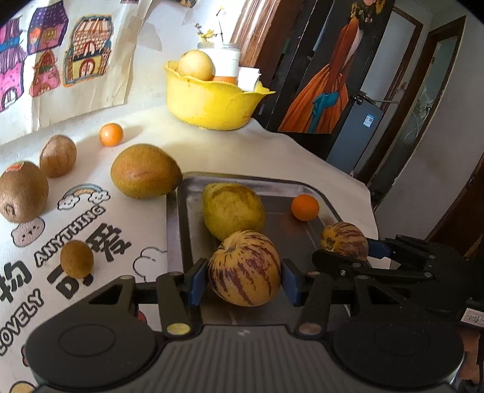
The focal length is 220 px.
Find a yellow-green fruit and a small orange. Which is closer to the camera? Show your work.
Yellow-green fruit: pixel (233, 210), depth ≈ 17.4 cm
Small orange: pixel (305, 207), depth ≈ 24.9 cm
Comparison: 17.4 < 24.9
Closer: yellow-green fruit
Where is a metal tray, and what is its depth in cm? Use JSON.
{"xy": [181, 208], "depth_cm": 20.8}
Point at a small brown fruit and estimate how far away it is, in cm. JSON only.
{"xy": [76, 258], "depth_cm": 11.8}
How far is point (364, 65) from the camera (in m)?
0.939
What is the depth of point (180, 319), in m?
0.064
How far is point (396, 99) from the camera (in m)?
1.649
